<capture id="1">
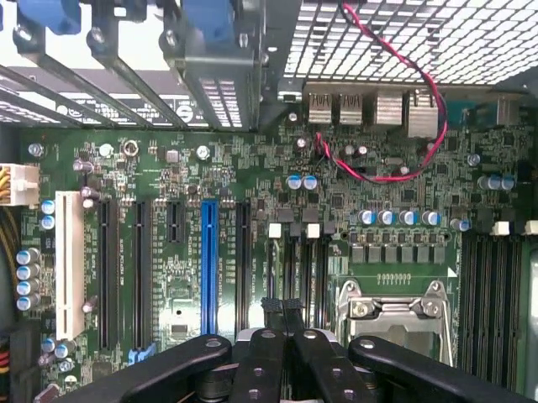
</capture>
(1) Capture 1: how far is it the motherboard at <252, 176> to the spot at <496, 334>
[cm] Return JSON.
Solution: {"answer_cm": 18.9}
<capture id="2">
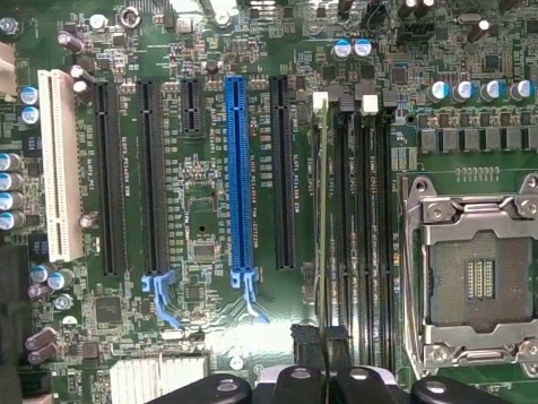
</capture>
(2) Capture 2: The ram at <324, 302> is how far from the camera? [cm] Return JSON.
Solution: {"answer_cm": 21.5}
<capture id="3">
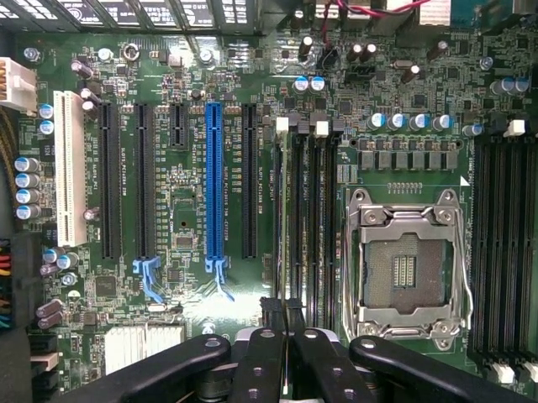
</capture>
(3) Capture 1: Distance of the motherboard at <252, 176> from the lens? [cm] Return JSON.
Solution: {"answer_cm": 20.6}
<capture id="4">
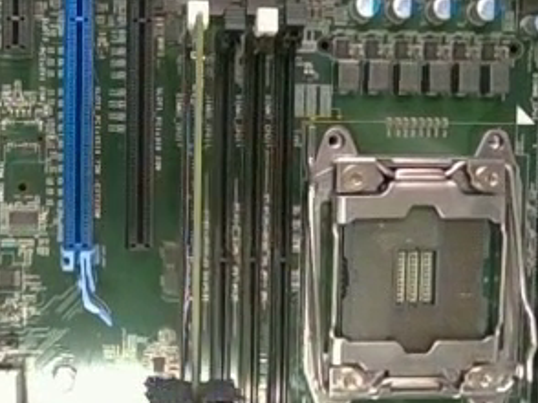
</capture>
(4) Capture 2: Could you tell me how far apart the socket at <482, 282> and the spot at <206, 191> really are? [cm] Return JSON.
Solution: {"answer_cm": 14.3}
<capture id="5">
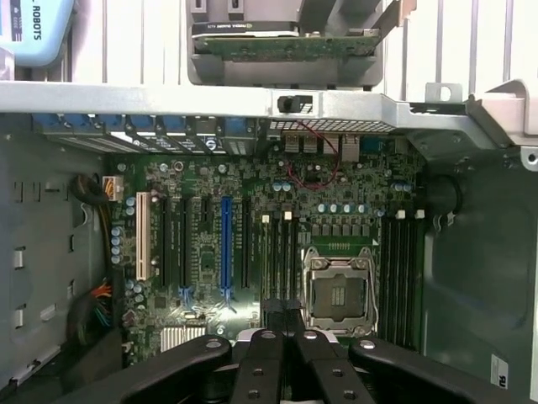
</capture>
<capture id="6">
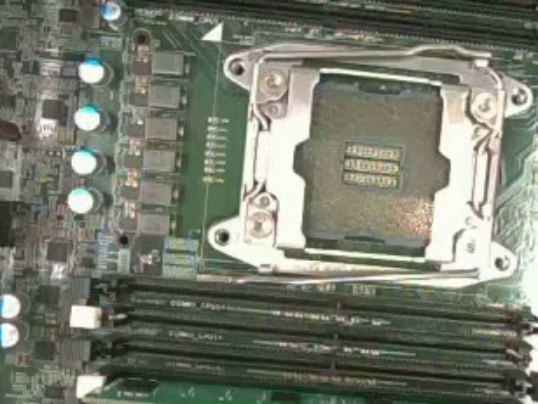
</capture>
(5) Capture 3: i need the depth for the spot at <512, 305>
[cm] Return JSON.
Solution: {"answer_cm": 20.9}
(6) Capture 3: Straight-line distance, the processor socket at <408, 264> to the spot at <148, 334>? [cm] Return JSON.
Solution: {"answer_cm": 16.4}
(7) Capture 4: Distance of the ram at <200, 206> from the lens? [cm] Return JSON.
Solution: {"answer_cm": 24.8}
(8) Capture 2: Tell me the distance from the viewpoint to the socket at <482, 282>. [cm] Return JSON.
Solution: {"answer_cm": 21.3}
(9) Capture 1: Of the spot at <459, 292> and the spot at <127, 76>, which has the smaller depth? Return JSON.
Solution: {"answer": "spot at <127, 76>"}
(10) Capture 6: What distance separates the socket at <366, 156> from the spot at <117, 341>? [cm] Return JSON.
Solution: {"answer_cm": 10.5}
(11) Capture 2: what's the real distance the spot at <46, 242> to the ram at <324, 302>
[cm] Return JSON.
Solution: {"answer_cm": 13.6}
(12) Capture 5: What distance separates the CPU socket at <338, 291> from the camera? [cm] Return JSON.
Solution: {"answer_cm": 34.6}
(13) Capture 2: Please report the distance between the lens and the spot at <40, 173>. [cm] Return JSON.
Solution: {"answer_cm": 22.2}
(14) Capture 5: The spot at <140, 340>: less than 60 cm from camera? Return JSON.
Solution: {"answer": true}
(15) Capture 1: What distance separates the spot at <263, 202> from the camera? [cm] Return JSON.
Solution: {"answer_cm": 20.6}
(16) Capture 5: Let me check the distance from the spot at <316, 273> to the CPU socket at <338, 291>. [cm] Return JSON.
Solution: {"answer_cm": 3.2}
